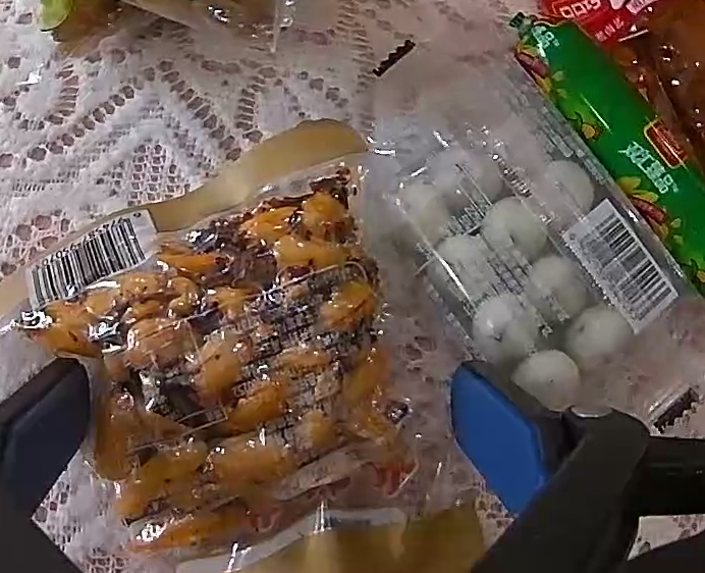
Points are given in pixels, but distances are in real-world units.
How far is the point at 371,27 from the point at 430,58?

1.8 centimetres

Locate a green sausage with one point. Answer 'missing' if you can't see it.

654,159

Range to the point at 552,104?

Somewhere near 18.0 centimetres.

